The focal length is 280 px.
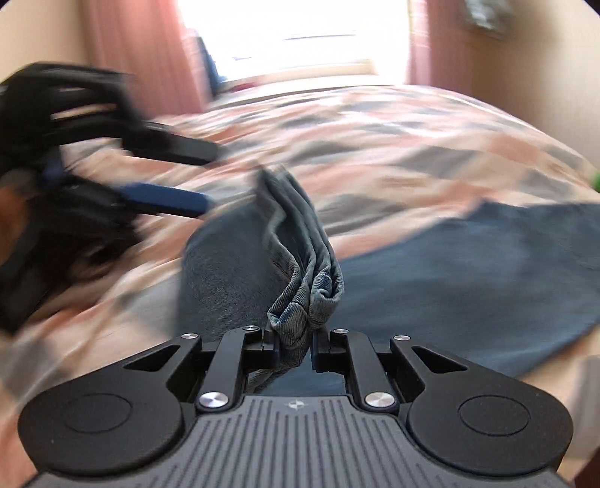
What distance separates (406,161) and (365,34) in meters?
2.598

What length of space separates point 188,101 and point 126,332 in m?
1.661

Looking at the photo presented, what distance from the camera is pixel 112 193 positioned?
0.582ft

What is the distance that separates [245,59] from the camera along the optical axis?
207.8cm

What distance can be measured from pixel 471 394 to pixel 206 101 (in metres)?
1.878

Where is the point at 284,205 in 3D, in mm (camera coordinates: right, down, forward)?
(-10, -32, 163)

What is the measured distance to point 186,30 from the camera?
1.179m

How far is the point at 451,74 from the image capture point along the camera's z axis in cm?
151.1

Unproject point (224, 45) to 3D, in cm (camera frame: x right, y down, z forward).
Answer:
(-69.3, -193.3, 195.1)

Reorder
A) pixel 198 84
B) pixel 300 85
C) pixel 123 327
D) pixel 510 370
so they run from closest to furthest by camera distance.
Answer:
pixel 510 370, pixel 123 327, pixel 198 84, pixel 300 85

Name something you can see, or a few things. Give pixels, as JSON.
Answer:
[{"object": "bright window", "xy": [300, 33]}]

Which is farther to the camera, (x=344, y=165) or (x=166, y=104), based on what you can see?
(x=166, y=104)

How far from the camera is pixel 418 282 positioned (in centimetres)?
27.2

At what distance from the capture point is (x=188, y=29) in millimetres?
1181

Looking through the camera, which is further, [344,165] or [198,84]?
[198,84]

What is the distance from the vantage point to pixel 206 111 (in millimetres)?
1524

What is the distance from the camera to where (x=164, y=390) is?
59 millimetres

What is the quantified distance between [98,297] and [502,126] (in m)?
0.974
